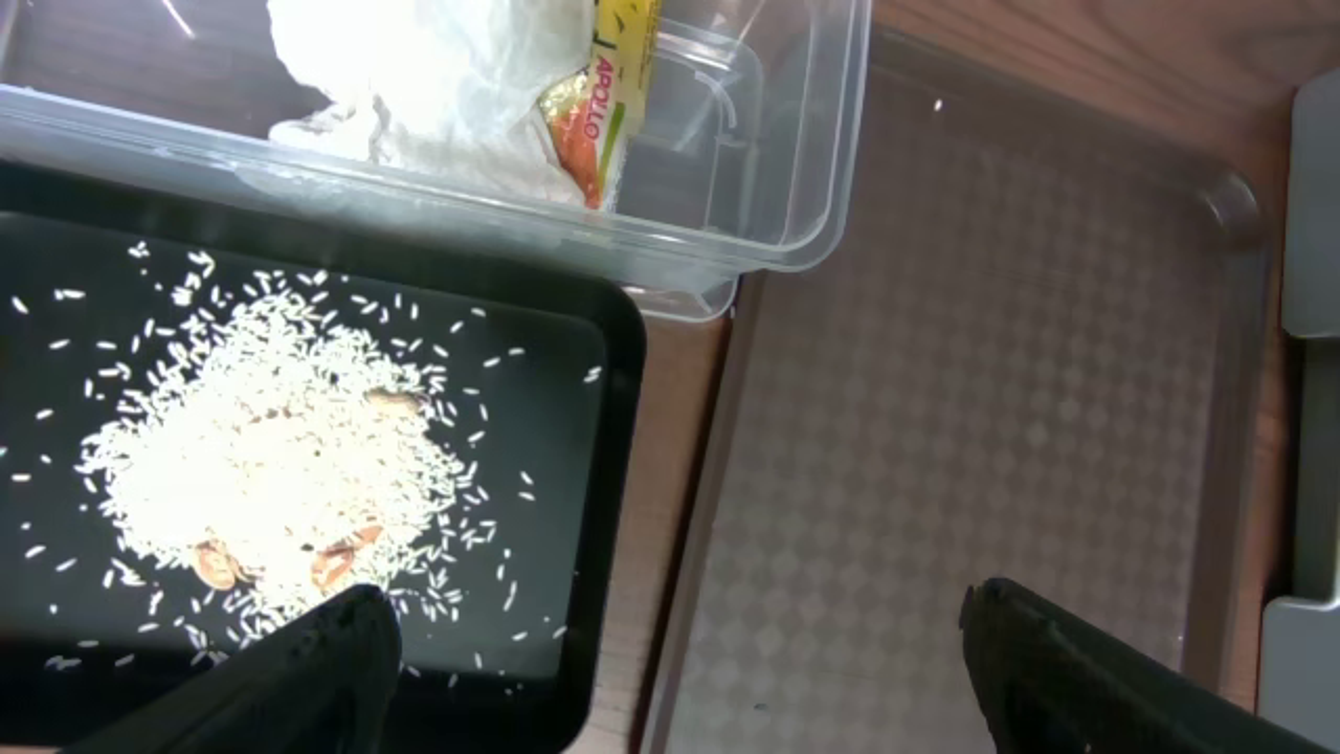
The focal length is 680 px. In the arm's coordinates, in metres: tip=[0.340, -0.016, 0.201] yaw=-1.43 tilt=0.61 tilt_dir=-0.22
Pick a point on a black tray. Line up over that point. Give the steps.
Black tray: at (72, 218)
Spot straight below the gripper: (556, 506)
Offset right in the picture ≈ -0.191 m
Offset up in the picture ≈ 0.111 m
Picture right, in the arm's axes = (cos(yaw), sin(yaw)) = (cos(-1.43), sin(-1.43)) = (0.140, -0.990)
Picture up, in the arm's axes = (-sin(yaw), cos(yaw)) = (0.990, 0.140)
Move = offset right × picture right + offset up × picture up = -0.191 × (0.140, -0.990) + 0.111 × (0.990, 0.140) = (0.083, 0.205) m
Goal = tip + move = (0.340, -0.016) + (0.083, 0.205) = (0.423, 0.189) m
Length of the move = √(0.083² + 0.205²) = 0.221 m
Lined up to begin with (within 0.02 m)? 0.221 ≥ 0.02, so no
